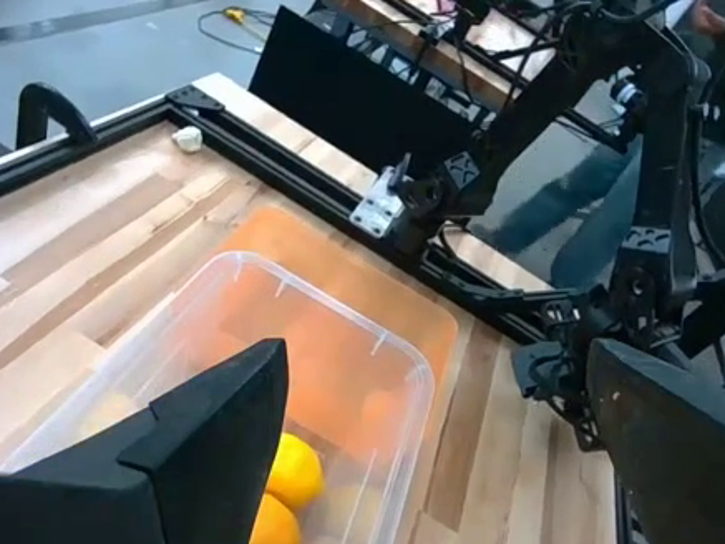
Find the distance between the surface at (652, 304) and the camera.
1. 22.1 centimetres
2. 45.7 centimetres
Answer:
2
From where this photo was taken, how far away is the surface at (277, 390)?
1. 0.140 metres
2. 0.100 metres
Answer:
2
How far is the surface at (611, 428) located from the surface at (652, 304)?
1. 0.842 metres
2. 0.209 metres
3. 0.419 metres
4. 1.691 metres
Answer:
3
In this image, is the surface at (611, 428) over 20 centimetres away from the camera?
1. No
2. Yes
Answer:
1
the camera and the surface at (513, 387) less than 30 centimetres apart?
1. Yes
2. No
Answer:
2
